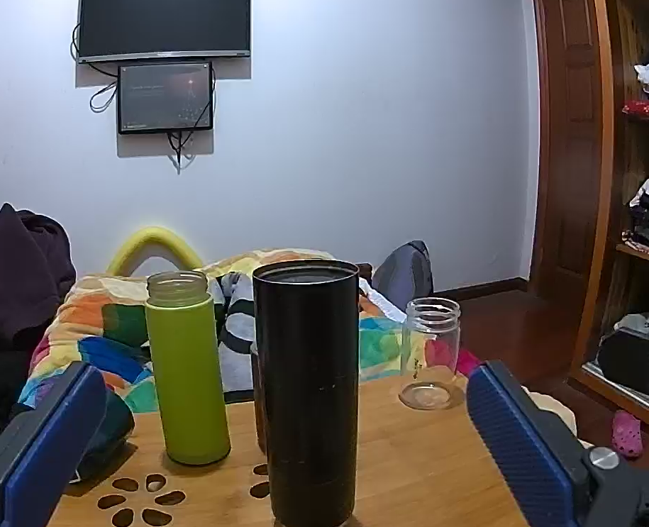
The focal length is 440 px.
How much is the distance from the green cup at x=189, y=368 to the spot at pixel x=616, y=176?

5 feet or so.

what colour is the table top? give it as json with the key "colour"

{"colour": "light brown"}

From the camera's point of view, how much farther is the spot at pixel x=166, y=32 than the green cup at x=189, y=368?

Estimated 4 feet.

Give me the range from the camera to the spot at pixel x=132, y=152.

5 feet.

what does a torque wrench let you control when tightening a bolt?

how much turning force is applied

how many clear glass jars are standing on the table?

there is one clear glass jar on the table.

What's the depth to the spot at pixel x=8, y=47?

That's 4 feet.

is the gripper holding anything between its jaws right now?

no, the jaws are open and not gripping anything.

